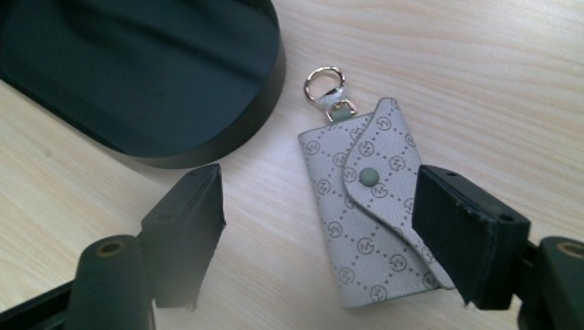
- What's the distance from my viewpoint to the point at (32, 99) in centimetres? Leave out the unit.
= 23.2
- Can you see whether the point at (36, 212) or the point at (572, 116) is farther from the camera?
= point at (36, 212)
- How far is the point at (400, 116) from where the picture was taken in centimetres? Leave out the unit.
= 17.1
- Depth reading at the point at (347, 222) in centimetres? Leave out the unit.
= 15.8
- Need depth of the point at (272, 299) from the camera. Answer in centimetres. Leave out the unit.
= 17.3
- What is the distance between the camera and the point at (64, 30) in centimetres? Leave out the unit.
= 25.6
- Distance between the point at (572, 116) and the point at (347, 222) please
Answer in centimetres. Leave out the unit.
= 15.1
